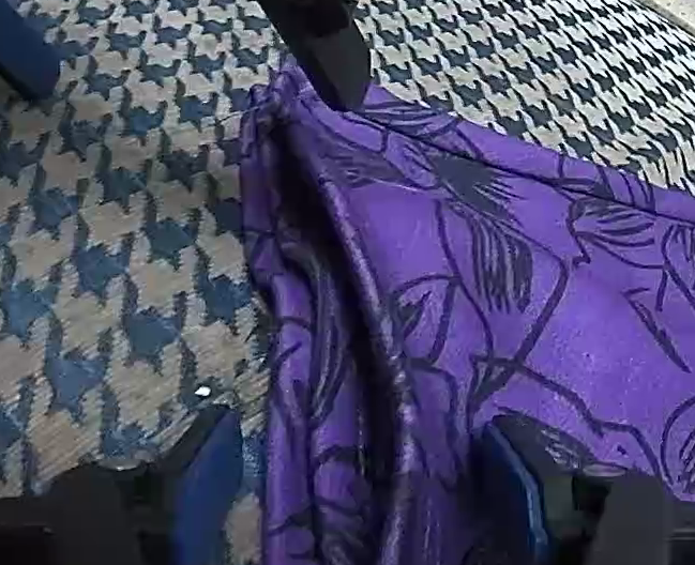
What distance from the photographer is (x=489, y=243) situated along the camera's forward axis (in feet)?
0.656

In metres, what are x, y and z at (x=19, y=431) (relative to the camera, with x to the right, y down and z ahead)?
(-0.073, 0.034, 0.165)

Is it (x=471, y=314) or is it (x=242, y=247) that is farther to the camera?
(x=242, y=247)

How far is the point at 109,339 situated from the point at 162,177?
0.064 m

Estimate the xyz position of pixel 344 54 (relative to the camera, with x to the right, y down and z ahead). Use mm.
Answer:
(-1, -49, 168)

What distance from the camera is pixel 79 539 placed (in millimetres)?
76

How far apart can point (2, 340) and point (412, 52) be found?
0.243 m

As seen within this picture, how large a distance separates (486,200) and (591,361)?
2.49 inches

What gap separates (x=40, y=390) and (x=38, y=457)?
0.66 inches

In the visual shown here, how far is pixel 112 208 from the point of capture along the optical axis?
0.696 ft

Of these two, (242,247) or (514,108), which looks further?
(514,108)

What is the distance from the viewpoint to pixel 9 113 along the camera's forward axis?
22.9cm

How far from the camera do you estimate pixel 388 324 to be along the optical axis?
6.64 inches

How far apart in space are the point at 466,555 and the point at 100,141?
0.536ft

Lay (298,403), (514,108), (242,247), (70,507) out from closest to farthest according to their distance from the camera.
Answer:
(70,507) < (298,403) < (242,247) < (514,108)

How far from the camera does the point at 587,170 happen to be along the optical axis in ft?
0.872

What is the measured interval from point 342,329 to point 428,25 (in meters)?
0.255

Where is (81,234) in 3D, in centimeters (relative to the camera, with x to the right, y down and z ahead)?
(-7.0, -1.2, 20.2)

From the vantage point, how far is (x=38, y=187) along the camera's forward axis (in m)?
0.210

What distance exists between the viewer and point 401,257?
18.6 centimetres

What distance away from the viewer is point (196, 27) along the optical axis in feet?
1.003

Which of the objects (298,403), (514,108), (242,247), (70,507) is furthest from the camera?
(514,108)
